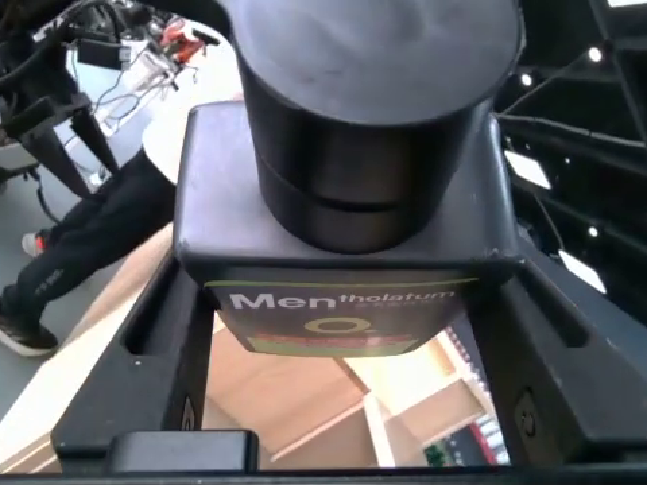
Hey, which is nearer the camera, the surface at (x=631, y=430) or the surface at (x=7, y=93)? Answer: The surface at (x=631, y=430) is the nearer one.
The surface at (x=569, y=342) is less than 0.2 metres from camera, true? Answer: yes
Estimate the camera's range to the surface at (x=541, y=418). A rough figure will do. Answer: 0.08 metres from the camera.
